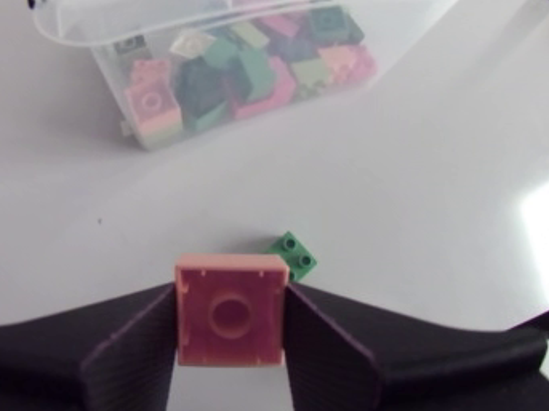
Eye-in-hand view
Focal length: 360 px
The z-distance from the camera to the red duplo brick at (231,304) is 10.0 cm.
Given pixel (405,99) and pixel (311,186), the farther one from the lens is pixel (405,99).
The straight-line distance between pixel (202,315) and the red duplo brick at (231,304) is 0.9 cm.
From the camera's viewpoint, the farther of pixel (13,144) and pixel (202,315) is pixel (13,144).
